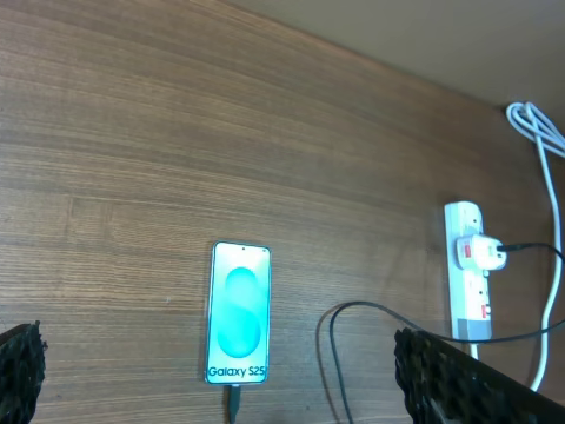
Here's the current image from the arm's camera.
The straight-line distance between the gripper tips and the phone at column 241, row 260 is 32.6 centimeters.
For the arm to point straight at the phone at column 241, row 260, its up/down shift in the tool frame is 16.0 centimeters down.
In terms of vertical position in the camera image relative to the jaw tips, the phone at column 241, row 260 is further up.
